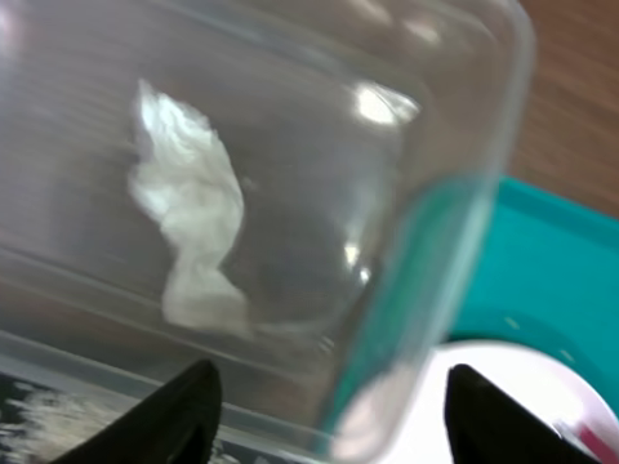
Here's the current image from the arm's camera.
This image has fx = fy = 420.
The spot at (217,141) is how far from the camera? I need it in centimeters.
About 25.0 centimeters

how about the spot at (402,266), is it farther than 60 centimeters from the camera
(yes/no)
No

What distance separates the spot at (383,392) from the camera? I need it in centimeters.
About 23.9 centimeters

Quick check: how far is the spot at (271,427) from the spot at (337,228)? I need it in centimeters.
About 12.6 centimeters

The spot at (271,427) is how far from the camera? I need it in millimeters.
About 252 millimeters

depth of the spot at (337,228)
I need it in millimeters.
About 251 millimeters

